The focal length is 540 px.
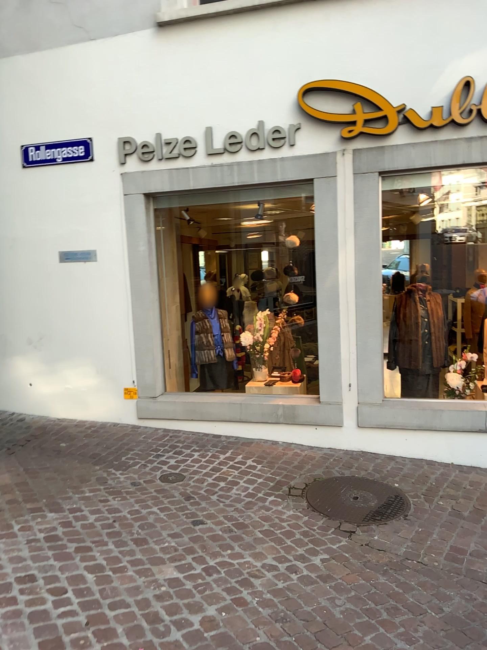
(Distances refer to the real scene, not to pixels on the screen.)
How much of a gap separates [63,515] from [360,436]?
2488mm

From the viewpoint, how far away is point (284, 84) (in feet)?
14.6

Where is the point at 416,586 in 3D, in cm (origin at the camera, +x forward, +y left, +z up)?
(271, -86, -132)

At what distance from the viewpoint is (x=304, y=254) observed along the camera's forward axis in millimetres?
4961

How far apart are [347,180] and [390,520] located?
2603 mm

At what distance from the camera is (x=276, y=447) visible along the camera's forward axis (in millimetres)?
4703

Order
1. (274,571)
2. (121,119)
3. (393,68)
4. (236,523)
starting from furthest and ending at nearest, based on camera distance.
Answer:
1. (121,119)
2. (393,68)
3. (236,523)
4. (274,571)

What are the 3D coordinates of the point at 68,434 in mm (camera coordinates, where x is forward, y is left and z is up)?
(4867, 1588, -1001)

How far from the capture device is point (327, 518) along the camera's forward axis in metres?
3.45

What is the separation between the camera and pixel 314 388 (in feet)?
16.2

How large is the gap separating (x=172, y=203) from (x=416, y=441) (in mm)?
3000

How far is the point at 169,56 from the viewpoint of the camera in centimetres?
468

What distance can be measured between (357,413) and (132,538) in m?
2.28

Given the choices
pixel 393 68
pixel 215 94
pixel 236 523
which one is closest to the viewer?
pixel 236 523

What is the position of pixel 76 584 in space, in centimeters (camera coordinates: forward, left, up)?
(251, 78, -121)

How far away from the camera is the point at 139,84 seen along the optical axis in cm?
482

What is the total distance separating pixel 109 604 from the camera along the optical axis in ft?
7.81

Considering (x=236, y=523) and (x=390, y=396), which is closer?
(x=236, y=523)

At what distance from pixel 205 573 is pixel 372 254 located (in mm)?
2830

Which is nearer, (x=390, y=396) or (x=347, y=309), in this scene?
(x=347, y=309)

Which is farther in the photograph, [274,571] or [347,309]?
[347,309]

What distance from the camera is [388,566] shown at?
289 centimetres

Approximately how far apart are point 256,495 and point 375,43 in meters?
3.55
